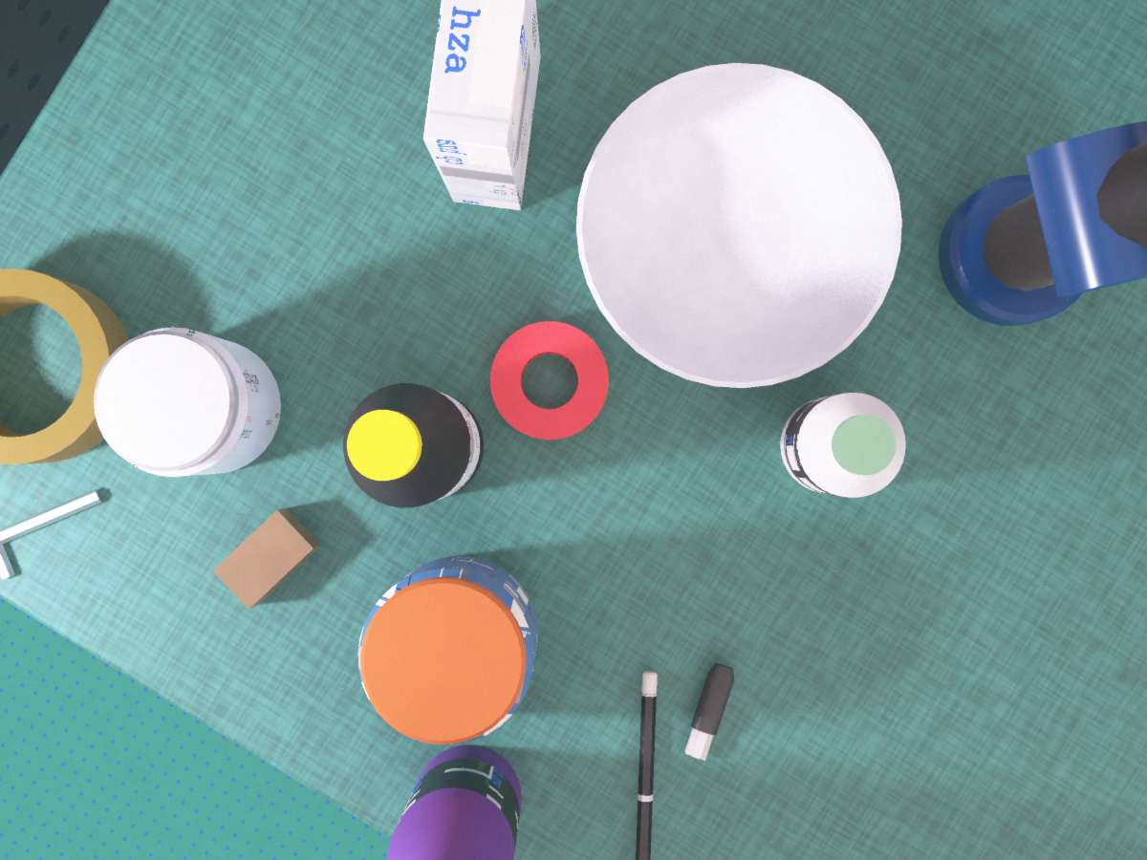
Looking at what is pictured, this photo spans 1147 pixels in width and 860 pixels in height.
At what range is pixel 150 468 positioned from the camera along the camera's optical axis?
79.2cm

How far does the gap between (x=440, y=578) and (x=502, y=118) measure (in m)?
0.226

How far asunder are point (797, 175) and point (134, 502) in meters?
0.417

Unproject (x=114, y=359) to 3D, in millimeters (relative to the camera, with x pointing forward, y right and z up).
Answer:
(791, -226, 35)

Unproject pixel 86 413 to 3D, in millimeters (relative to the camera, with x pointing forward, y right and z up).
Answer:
(860, -261, 9)

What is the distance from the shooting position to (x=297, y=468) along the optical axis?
90.8cm

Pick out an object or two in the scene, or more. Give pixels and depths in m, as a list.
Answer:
- jar [449, 651]: 0.785 m

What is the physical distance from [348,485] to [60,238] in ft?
0.706

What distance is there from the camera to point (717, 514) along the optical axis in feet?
2.978

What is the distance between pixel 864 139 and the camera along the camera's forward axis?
2.818 ft

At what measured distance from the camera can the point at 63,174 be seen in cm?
91.0

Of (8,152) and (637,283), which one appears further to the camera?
(8,152)

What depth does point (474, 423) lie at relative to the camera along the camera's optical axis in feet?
2.819

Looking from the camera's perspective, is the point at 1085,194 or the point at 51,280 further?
the point at 51,280

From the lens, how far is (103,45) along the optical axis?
91.1 centimetres

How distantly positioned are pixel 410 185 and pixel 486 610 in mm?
263

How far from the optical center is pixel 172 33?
911 mm

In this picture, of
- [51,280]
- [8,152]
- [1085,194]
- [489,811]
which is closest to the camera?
[1085,194]
